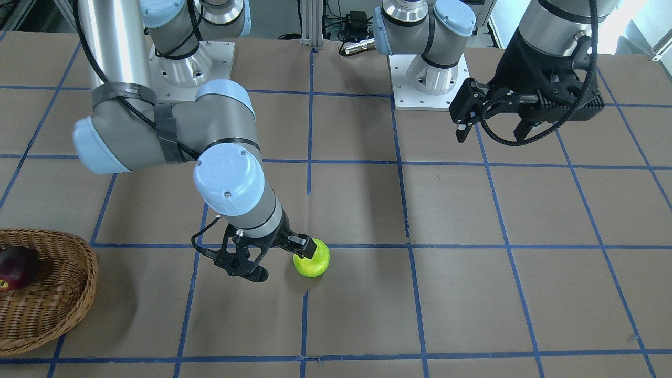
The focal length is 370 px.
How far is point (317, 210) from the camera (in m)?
0.900
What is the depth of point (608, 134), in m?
1.067
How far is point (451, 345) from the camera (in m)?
0.761
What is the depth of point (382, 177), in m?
0.953
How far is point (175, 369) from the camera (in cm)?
71.2
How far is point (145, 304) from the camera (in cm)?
77.1
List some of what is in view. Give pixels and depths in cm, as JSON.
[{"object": "aluminium frame post", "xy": [312, 10], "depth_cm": 109.0}, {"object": "silver metal cylinder", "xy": [362, 45], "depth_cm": 118.1}]
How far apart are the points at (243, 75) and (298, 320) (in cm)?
74.3
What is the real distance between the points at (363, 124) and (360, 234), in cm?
34.3
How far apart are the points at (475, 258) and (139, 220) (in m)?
0.800
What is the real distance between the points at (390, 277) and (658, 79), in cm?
113.9
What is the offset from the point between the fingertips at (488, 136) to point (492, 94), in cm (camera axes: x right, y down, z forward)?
-3.2, -4.1, -8.9
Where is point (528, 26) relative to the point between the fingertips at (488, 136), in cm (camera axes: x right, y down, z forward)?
-2.4, -9.3, -16.4
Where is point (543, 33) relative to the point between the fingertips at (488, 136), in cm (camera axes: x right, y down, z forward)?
-1.4, -8.1, -17.3
